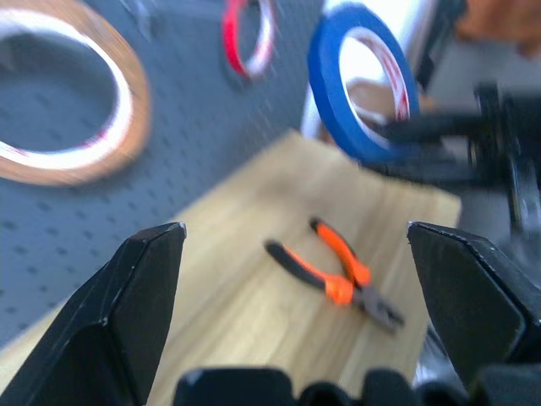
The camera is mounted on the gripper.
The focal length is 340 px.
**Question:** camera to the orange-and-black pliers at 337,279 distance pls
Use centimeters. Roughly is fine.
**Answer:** 33

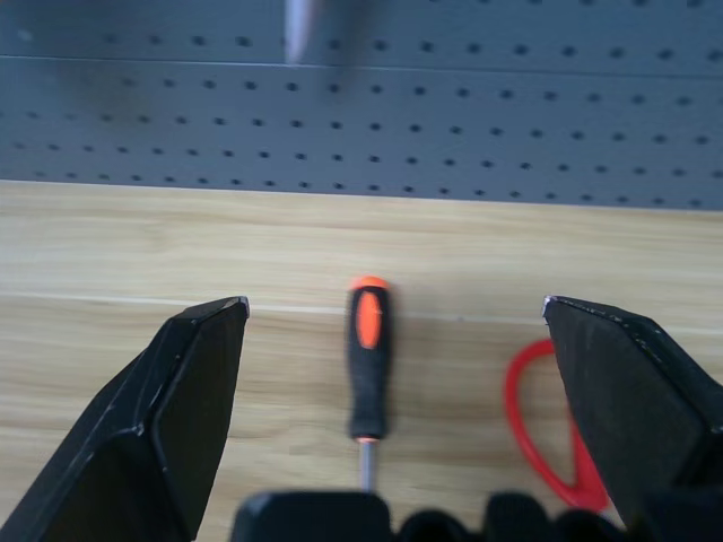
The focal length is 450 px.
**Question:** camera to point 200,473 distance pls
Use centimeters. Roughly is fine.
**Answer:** 7

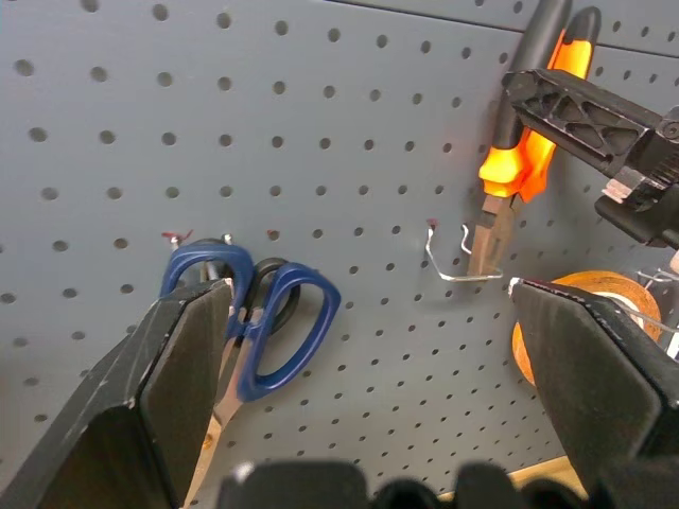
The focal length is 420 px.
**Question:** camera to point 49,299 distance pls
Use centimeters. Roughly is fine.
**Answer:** 20

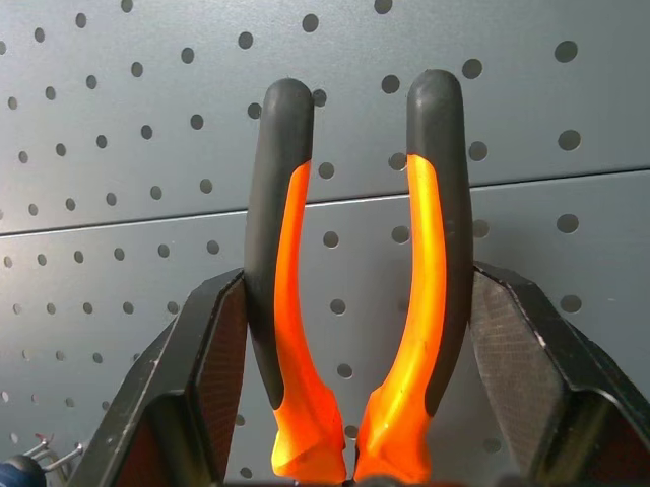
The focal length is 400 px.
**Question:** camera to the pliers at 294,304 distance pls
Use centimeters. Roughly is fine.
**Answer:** 9

